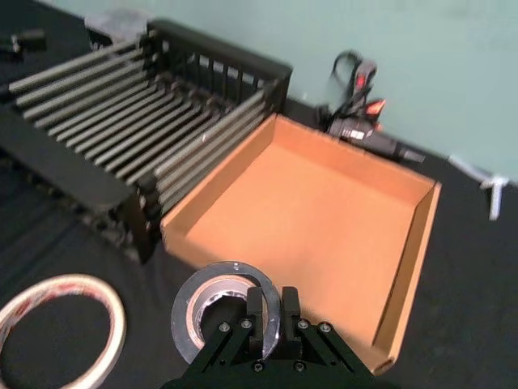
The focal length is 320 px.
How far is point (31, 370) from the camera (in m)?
0.217
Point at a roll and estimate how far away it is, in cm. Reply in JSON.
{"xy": [212, 294], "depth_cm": 18.5}
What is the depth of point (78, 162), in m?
0.231
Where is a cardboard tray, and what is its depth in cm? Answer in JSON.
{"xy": [316, 211], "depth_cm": 33.9}
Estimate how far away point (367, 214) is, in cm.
34.4
